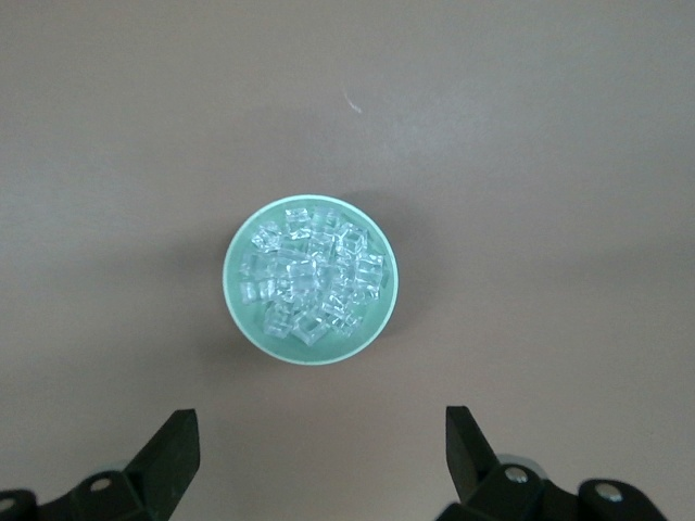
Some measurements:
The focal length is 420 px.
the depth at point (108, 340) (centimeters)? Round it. 39
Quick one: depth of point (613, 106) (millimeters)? 349
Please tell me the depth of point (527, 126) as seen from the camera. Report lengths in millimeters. 352
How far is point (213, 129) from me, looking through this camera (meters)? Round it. 0.35
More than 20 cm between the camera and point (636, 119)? Yes
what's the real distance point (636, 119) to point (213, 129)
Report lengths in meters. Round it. 0.36
